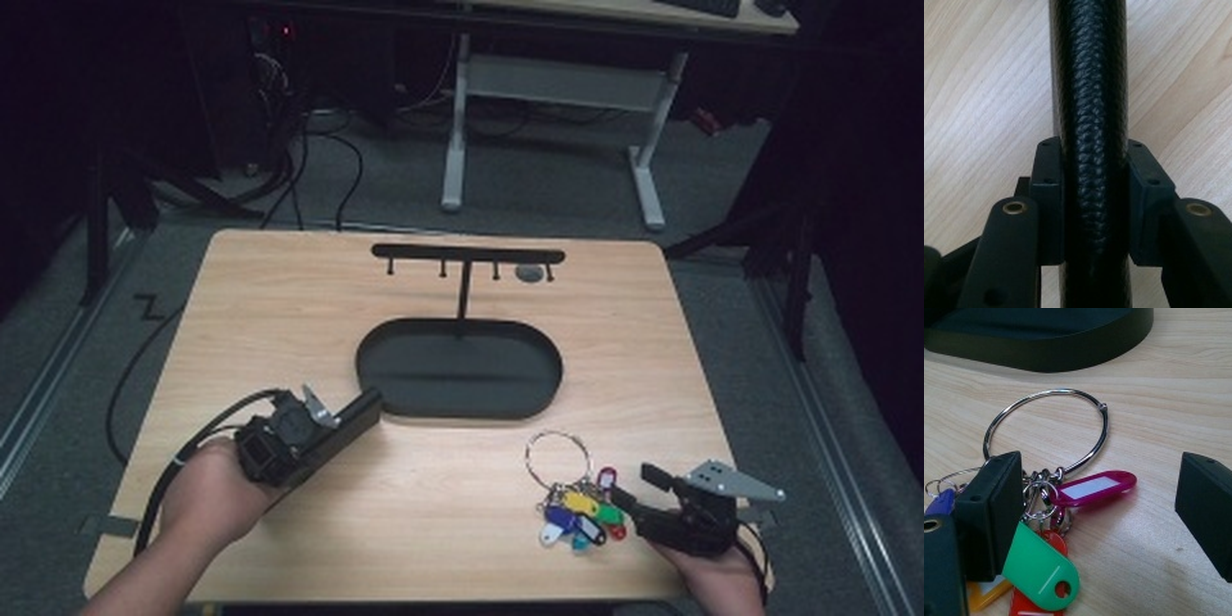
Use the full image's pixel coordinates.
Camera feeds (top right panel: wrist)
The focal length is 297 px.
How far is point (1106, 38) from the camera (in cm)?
8.7
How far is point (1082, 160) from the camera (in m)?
0.086
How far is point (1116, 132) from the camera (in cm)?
8.7
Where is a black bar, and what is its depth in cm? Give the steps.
Location: (1090, 63)
Endpoints: (1062, 145), (1126, 143)
Size in pixels = sqrt((1126 - 1062)^2 + (145 - 143)^2) = 64 px
Physical size ≈ 1.9 cm
Depth = focal length * physical size / size in pixels = 297 * 1.9 / 64 = 8.8 cm
